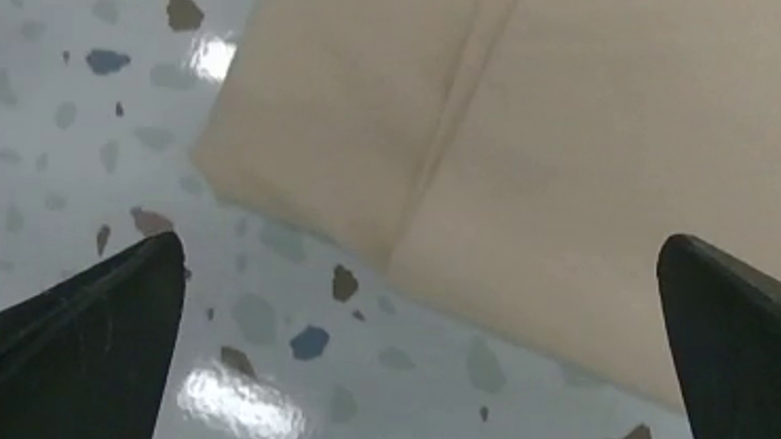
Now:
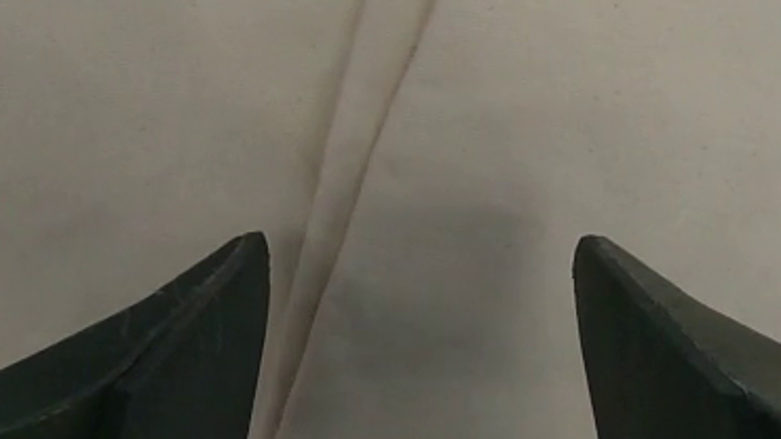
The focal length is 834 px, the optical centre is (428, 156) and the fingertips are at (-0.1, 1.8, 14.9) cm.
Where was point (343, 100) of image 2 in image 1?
[467, 48]
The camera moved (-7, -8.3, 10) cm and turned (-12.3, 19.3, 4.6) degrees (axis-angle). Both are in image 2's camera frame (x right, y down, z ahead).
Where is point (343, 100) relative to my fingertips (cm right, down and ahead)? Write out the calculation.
Match in image 1: (467, 48)
Lens distortion: small
Without the rotation = (467, 48) rotated by (12.3, -19.3, -4.6) degrees = (154, -144)
Disparity in y = -144 − 100 = -244 px
Pixels from centre = -144 − 156 = -300 px
Depth = (focal length × move down − pixels from centre × move ahead) / disparity = (834 × (-8.3) − (-300) × 10) / (-244) = (-6922.2 − (-3000)) / (-244) = -3922.2 / (-244) = 16.1 cm
Right of the camera = (x − centre x) × depth / focal length = (343 − 428) × 16.1 / 834 = -1.6 cm
Down from the camera = (y − centre y) × depth / focal length = (100 − 156) × 16.1 / 834 = -1.1 cm
Offset = (right, down, depth) − fingertips = (-1.6, -1.1, 16.1) − (-0.1, 1.8, 14.9) = (-1.5, -2.9, 1.2) cm
Would the fingertips close on that exact spot? no
